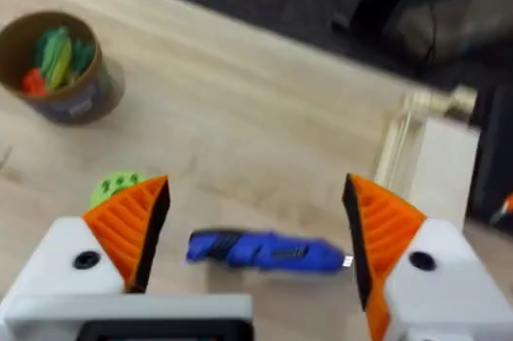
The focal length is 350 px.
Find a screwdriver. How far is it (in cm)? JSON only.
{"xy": [265, 252], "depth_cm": 44.6}
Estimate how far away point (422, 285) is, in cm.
11.5
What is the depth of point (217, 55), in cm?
59.6
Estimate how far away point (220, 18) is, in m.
0.624
